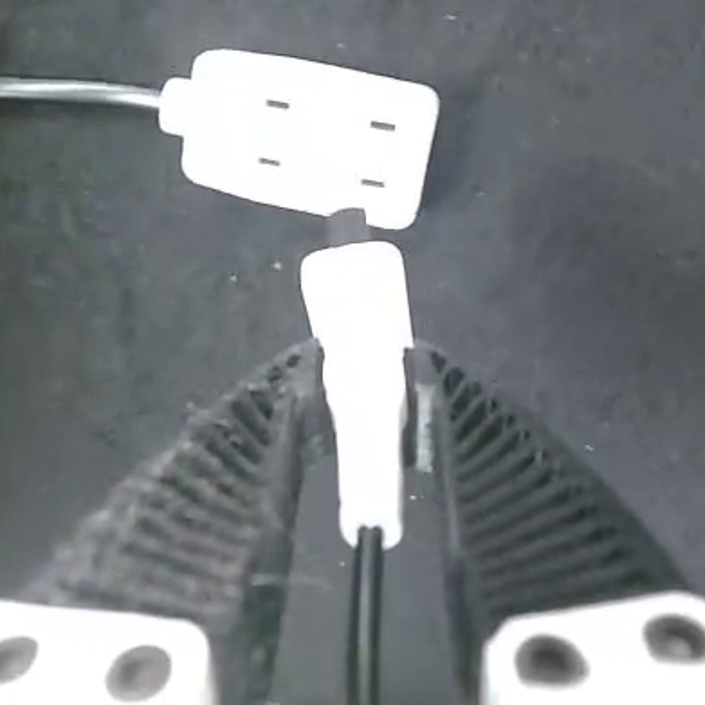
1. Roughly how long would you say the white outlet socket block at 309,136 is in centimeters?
5.8 centimetres
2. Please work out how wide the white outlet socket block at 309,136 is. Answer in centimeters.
3.1 centimetres
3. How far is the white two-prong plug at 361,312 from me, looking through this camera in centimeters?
12.8 centimetres
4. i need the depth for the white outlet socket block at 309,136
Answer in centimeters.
16.9 centimetres
